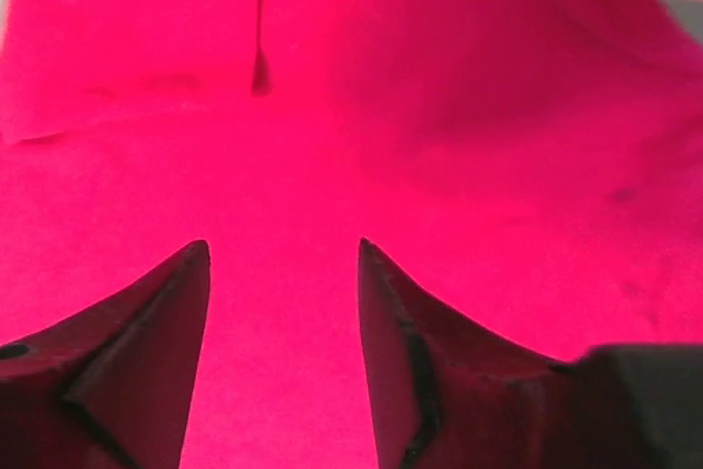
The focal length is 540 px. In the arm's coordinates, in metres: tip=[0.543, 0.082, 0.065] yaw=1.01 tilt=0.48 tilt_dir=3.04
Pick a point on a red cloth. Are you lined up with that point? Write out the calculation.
Red cloth: pixel (507, 122)
Spot straight below the gripper: (315, 185)
Offset right in the picture ≈ 0.060 m
Offset up in the picture ≈ 0.027 m
Picture right, in the arm's axes = (cos(yaw), sin(yaw)) = (cos(1.01), sin(1.01)) = (0.532, 0.847)
Picture up, in the arm's axes = (-sin(yaw), cos(yaw)) = (-0.847, 0.532)
Move = offset right * picture right + offset up * picture up = 0.060 * (0.532, 0.847) + 0.027 * (-0.847, 0.532) = (0.009, 0.065) m
Goal = tip + move = (0.543, 0.082) + (0.009, 0.065) = (0.552, 0.147) m
Length of the move = sqrt(0.009^2 + 0.065^2) = 0.066 m
Lined up (within 0.02 m)? 0.066 >= 0.02, so no
